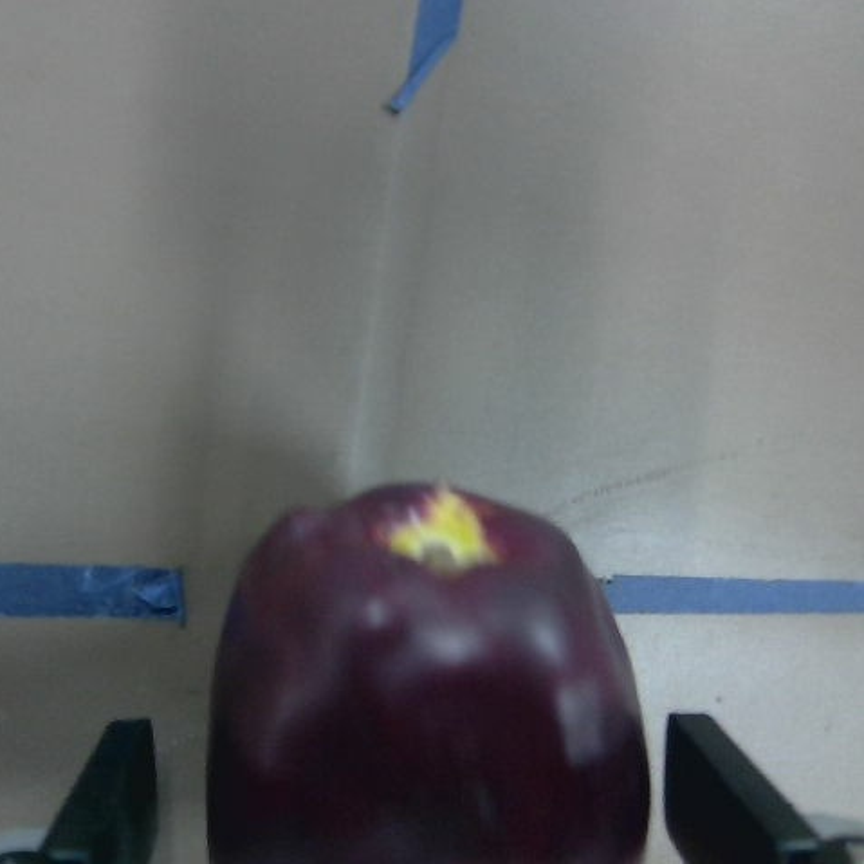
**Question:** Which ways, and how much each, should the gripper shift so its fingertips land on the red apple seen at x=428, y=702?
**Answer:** right by 0.3 centimetres; up by 1.4 centimetres; back by 1.6 centimetres

